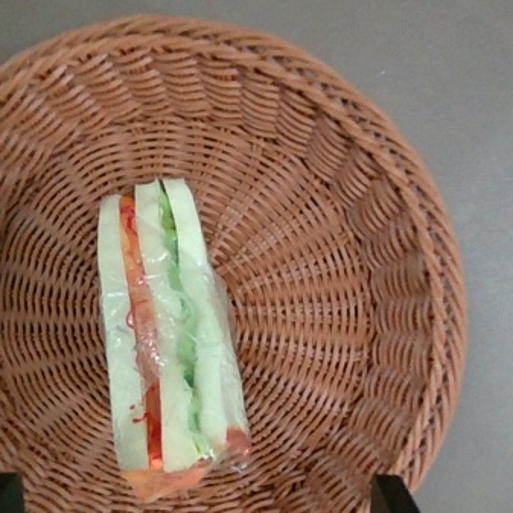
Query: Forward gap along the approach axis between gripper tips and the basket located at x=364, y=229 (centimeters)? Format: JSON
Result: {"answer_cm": 15.3}
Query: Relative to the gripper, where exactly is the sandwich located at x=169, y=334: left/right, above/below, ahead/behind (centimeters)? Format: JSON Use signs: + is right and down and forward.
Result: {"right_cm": -1.9, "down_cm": -2.3, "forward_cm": 8.5}
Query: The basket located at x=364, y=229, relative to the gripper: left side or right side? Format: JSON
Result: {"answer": "right"}
